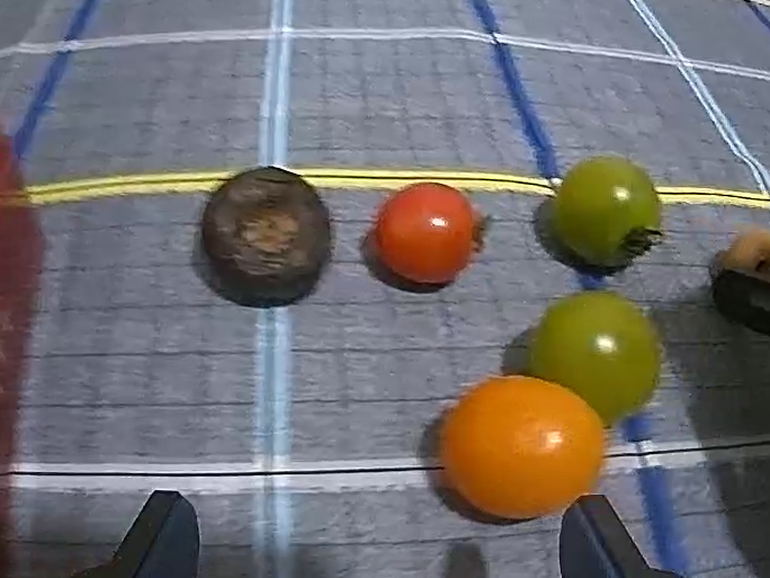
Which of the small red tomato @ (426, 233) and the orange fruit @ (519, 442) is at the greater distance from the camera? small red tomato
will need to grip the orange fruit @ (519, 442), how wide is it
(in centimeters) 3.9
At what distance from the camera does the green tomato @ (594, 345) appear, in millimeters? 169
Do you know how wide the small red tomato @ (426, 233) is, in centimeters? 3.1
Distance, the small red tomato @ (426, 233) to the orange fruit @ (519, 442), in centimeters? 7.3
